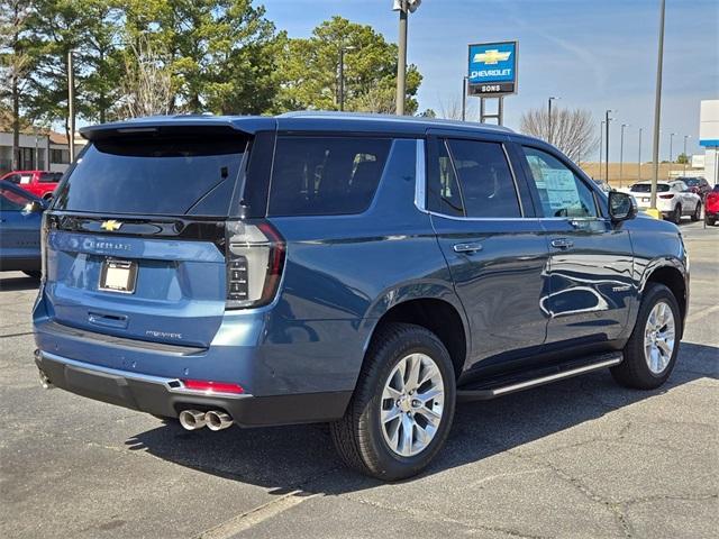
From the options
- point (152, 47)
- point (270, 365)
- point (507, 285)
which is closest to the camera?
point (270, 365)

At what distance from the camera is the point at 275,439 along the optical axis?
16.5 feet

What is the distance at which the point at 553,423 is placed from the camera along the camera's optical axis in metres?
5.46

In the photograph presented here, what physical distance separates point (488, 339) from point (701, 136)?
61186 mm

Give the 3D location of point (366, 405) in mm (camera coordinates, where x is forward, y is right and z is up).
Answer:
(4086, 37, -689)

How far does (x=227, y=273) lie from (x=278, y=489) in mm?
1238

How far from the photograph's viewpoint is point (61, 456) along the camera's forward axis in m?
4.66

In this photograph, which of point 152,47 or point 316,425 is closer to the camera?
point 316,425

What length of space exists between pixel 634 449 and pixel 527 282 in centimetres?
120

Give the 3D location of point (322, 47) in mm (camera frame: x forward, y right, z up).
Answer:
(55781, -2516, 15291)

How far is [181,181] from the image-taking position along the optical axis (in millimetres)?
4012

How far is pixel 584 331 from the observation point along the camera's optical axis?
5.63 m

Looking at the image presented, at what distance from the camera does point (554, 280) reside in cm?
527

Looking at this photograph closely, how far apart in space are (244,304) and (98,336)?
0.92 meters

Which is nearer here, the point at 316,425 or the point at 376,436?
the point at 376,436

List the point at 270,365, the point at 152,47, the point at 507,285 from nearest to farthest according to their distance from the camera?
1. the point at 270,365
2. the point at 507,285
3. the point at 152,47

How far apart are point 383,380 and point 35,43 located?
4583cm

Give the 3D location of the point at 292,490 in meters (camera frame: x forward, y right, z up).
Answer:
(4.19, -0.35, -1.14)

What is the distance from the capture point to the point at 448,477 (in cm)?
441

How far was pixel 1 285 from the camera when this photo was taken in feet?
39.4

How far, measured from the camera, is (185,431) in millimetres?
5156

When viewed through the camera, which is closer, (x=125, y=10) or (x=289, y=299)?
(x=289, y=299)

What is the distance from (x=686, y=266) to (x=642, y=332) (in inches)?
35.2
